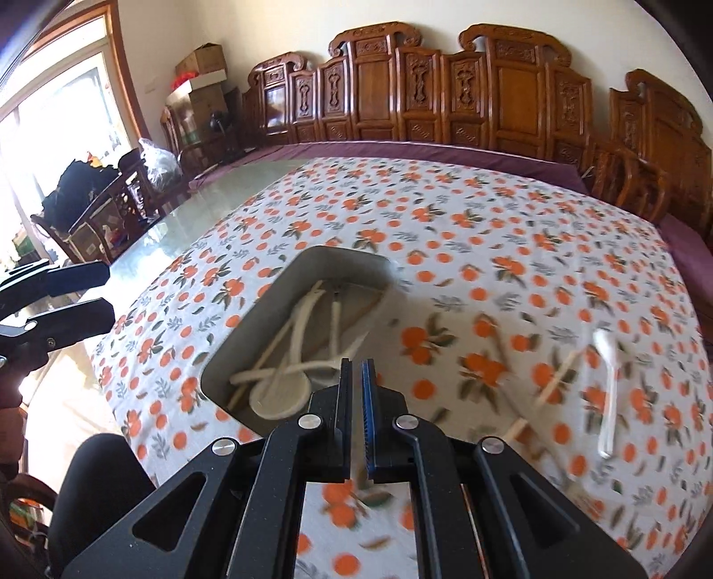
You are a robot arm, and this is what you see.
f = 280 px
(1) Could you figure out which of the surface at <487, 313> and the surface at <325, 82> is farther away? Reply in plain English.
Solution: The surface at <325, 82> is the farther one.
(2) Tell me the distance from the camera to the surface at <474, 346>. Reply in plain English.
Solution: I'd say 254 mm.
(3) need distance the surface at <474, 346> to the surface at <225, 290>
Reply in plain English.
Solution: Just about 345 mm.
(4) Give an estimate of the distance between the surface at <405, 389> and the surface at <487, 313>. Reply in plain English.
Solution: Roughly 127 mm in a straight line.
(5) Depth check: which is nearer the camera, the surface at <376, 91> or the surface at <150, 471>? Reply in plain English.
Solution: The surface at <150, 471> sits closer.
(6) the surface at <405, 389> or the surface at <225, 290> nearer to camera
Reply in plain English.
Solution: Closer: the surface at <405, 389>
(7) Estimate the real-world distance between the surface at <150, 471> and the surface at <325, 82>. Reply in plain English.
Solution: About 1727 mm, straight-line.
